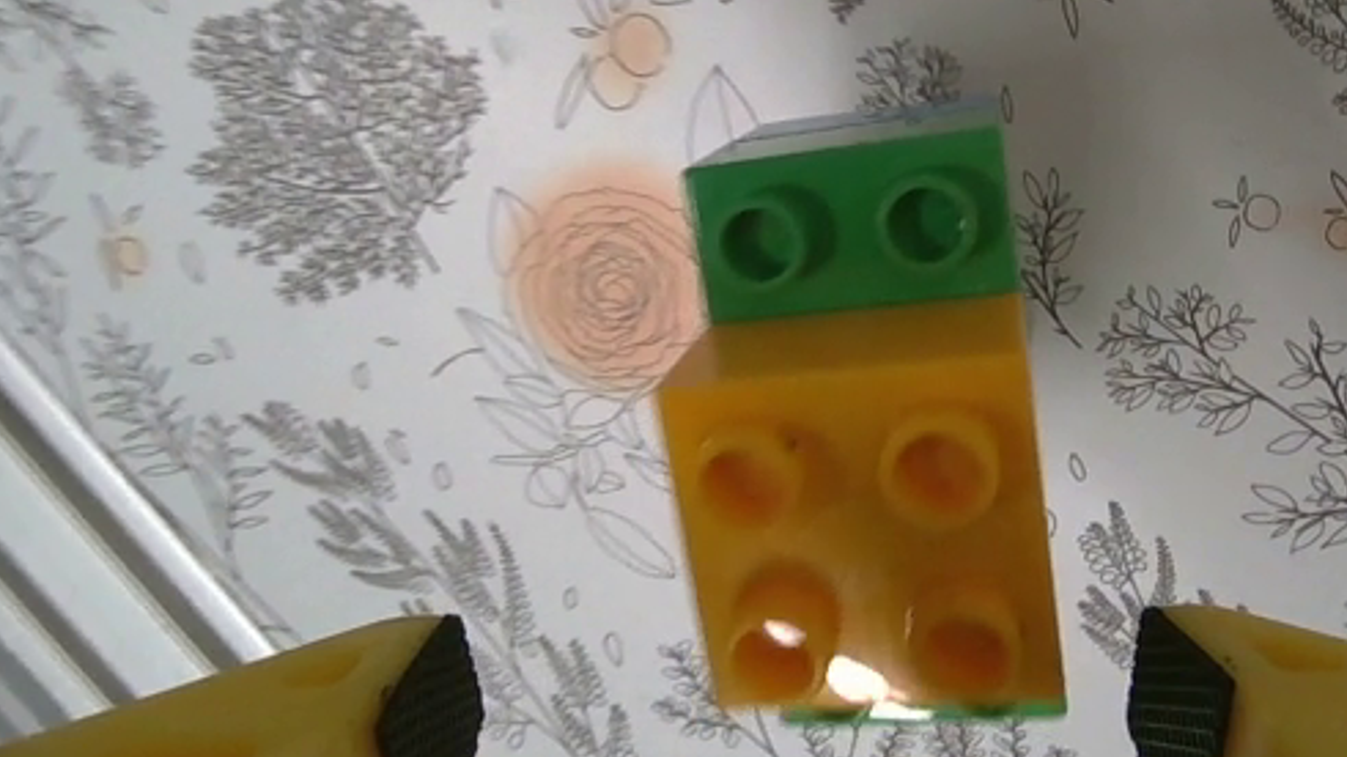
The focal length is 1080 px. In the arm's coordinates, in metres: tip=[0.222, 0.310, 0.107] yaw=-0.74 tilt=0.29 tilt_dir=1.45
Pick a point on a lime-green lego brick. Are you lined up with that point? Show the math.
Lime-green lego brick: pixel (849, 212)
Where the gripper would land: (806, 662)
Error right in the image ≈ 0.002 m
Error up in the image ≈ 0.037 m
Image right, in the arm's axes = (cos(yaw), sin(yaw)) = (cos(-0.74), sin(-0.74)) = (0.738, -0.674)
Image up, in the arm's axes = (-sin(yaw), cos(yaw)) = (0.674, 0.738)
Move = error right × image right + error up × image up = 0.002 × (0.738, -0.674) + 0.037 × (0.674, 0.738) = (0.026, 0.026) m
Goal = tip + move = (0.222, 0.310) + (0.026, 0.026) = (0.248, 0.336) m
Length of the move = √(0.026² + 0.026²) = 0.037 m
Lined up (within 0.02 m)? 0.037 ≥ 0.02, so no
